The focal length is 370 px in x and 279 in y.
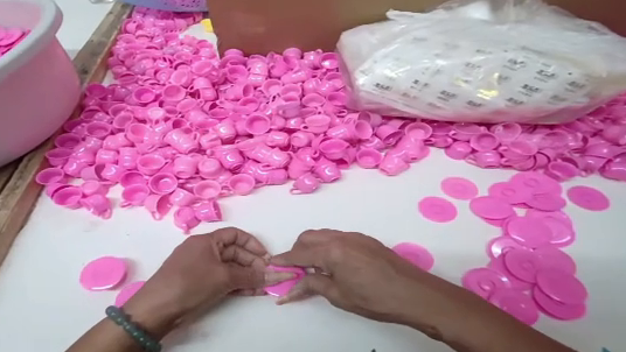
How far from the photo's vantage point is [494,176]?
463 millimetres

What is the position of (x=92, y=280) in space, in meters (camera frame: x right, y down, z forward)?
(-0.199, 0.125, 0.317)

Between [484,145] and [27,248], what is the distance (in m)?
0.524

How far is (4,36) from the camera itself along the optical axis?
44.6 centimetres

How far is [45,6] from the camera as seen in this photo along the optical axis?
357 millimetres

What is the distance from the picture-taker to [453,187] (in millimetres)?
444

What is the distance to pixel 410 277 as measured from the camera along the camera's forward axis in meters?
0.267

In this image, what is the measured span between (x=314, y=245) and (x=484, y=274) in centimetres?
18.1

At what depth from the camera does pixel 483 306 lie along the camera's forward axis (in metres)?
0.262

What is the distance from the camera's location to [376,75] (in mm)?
398

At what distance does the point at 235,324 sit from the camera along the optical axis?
1.042 feet

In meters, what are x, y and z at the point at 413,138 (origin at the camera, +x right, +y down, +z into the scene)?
(0.119, -0.063, 0.459)

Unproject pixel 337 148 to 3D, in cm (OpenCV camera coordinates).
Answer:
(2.6, -4.2, 41.6)

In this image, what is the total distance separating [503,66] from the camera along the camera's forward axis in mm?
390

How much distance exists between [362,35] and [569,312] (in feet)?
1.392
